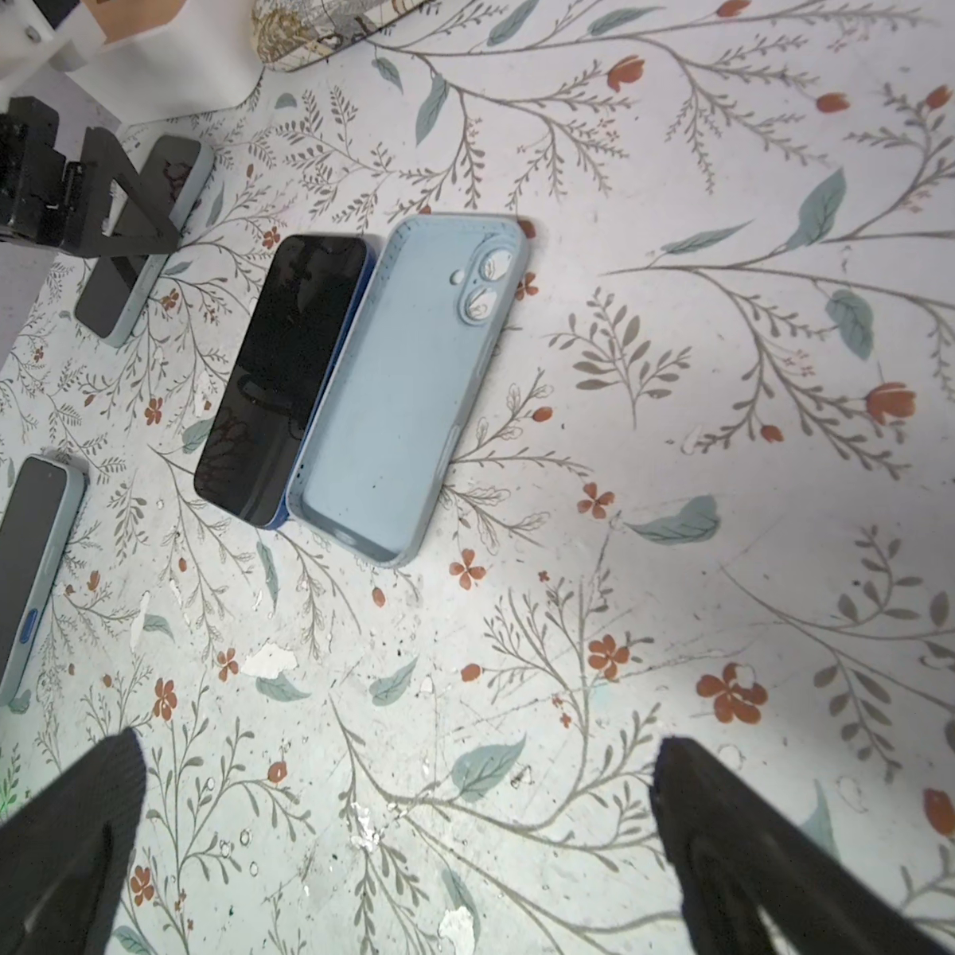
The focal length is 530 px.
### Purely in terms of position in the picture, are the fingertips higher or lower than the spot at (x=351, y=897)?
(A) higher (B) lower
A

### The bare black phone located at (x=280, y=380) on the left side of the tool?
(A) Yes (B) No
A

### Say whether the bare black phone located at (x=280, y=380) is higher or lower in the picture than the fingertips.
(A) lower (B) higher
B

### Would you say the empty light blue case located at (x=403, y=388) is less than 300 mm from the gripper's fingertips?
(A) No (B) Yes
B

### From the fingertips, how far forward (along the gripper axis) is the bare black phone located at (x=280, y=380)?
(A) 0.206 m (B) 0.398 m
A

